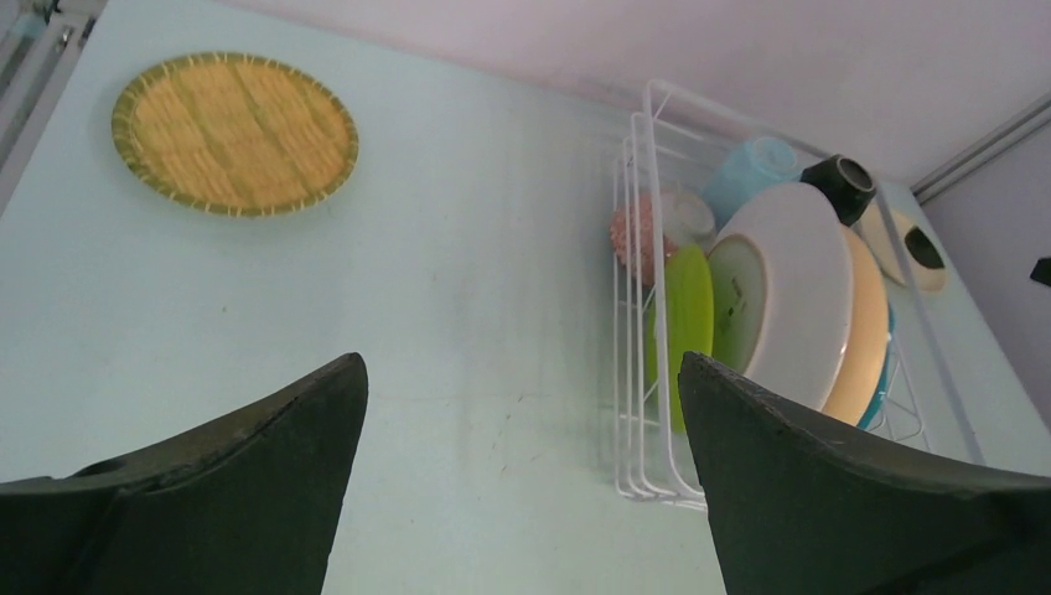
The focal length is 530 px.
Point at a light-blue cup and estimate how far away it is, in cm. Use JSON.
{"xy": [760, 166], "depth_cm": 49.8}
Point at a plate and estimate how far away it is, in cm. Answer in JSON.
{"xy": [234, 133], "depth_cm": 44.6}
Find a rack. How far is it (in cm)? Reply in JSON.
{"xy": [688, 130], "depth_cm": 71.9}
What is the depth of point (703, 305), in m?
0.37
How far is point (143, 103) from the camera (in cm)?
41.7
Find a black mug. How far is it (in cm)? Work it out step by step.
Pixel: (837, 176)
Endpoints: (820, 162), (865, 208)
Span in the image = sqrt((865 - 820)^2 + (208 - 162)^2) = 64 px
Actual span ≈ 6.4 cm
Distance from the camera = focal length * actual span / span in the image = 530 * 6.4 / 64 = 53.0 cm
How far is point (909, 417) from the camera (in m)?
0.60
